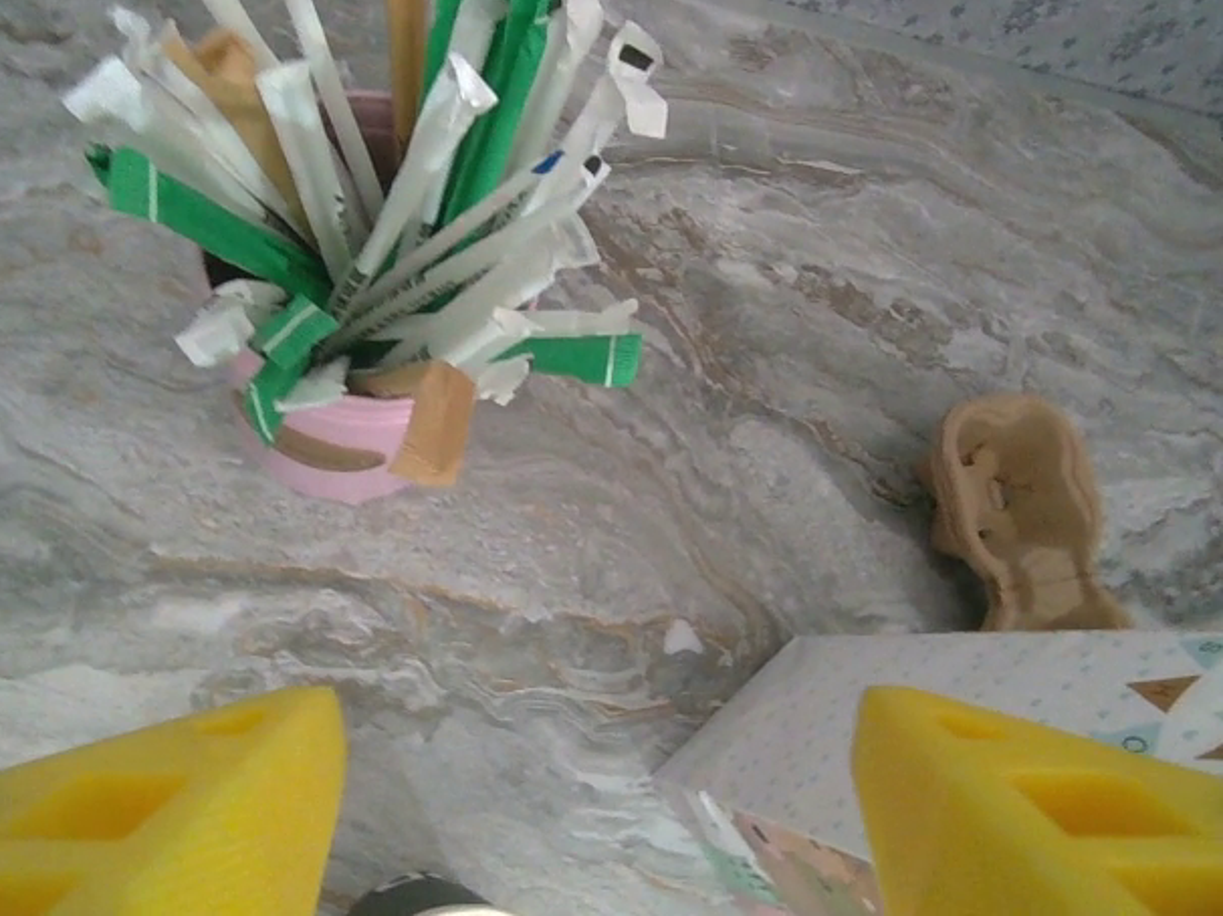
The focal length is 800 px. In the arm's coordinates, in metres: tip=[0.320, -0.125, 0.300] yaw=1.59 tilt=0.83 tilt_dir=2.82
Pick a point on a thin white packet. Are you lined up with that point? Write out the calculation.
Thin white packet: at (463, 97)
Going straight down, the gripper lands at: (375, 704)
Offset right in the picture ≈ -0.011 m, ignoring height (the point only appears right of the landing spot because of the viewpoint)
Offset up in the picture ≈ 0.141 m
Picture right, in the arm's axes = (cos(yaw), sin(yaw)) = (cos(1.59), sin(1.59)) = (-0.019, 1.000)
Picture up, in the arm's axes = (-sin(yaw), cos(yaw)) = (-1.000, -0.019)
Move = offset right * picture right + offset up * picture up = -0.011 * (-0.019, 1.000) + 0.141 * (-1.000, -0.019) = (-0.141, -0.014) m
Goal = tip + move = (0.320, -0.125) + (-0.141, -0.014) = (0.179, -0.139) m
Distance to move = sqrt((-0.141)^2 + (-0.014)^2) = 0.142 m
Lined up (within 0.02 m)? 0.142 >= 0.02, so no
